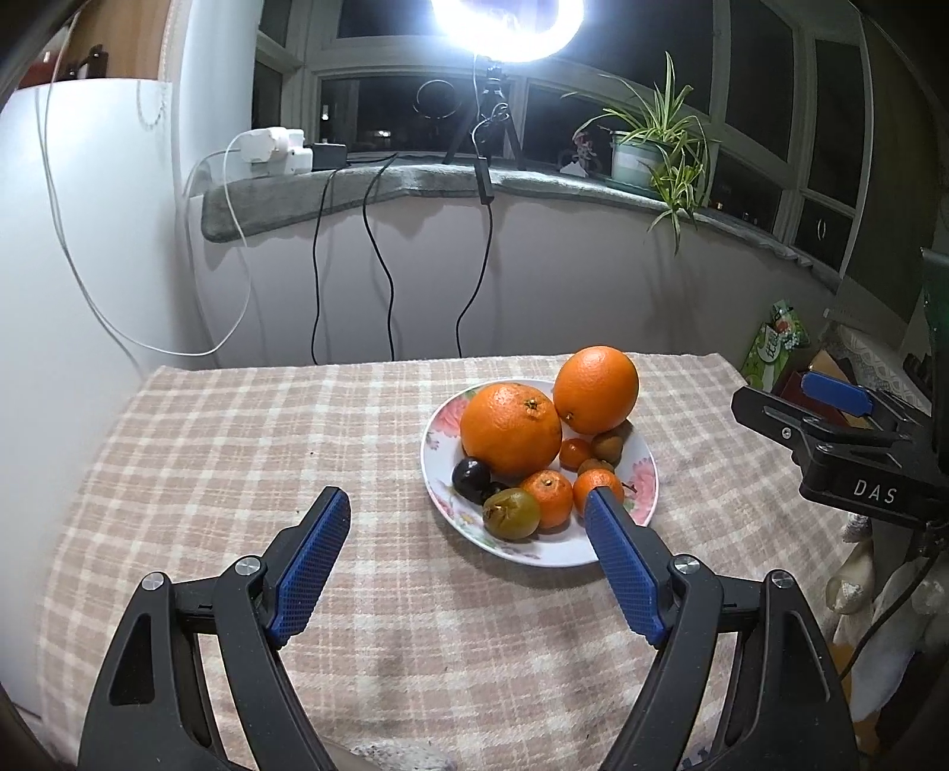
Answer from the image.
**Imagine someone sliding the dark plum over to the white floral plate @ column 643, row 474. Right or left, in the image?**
right

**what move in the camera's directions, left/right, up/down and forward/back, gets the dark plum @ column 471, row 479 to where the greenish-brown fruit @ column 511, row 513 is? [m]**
0.023 to the right, 0.013 down, 0.031 back

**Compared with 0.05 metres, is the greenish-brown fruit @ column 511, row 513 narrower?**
yes

